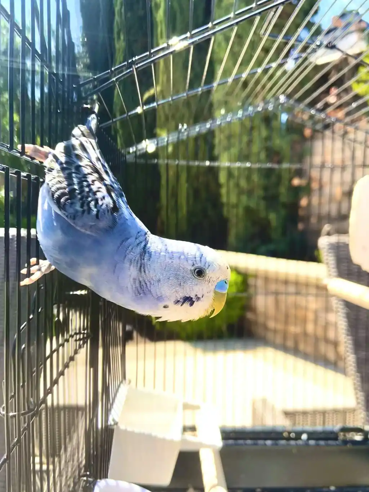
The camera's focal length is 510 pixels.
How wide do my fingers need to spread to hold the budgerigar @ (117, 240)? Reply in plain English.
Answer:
For the budgerigar @ (117, 240), the width is 4.1 centimeters.
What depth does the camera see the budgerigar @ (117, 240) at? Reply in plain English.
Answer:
The budgerigar @ (117, 240) lies at roughly 20.5 centimeters from the camera.
